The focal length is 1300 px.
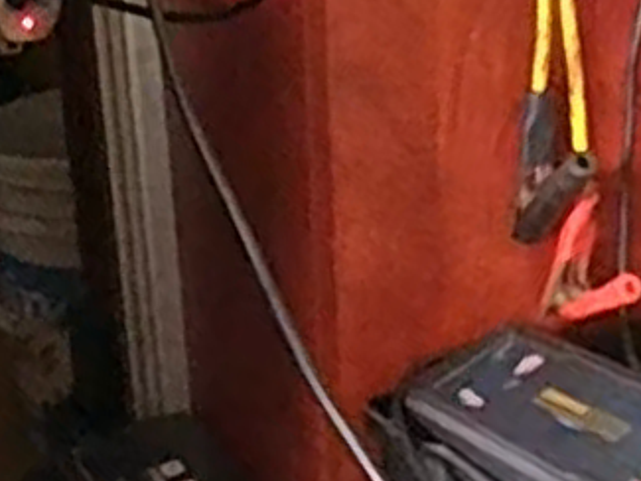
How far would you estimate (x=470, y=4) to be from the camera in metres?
0.69

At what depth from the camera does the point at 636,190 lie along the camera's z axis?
77.3cm

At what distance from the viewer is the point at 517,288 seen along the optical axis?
0.76 meters

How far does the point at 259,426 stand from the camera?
2.845 feet

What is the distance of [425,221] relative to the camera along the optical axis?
72.5cm

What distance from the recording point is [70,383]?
1115 mm

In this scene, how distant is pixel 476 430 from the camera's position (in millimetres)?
652

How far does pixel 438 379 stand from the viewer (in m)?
0.70

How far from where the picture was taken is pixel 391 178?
0.70 m
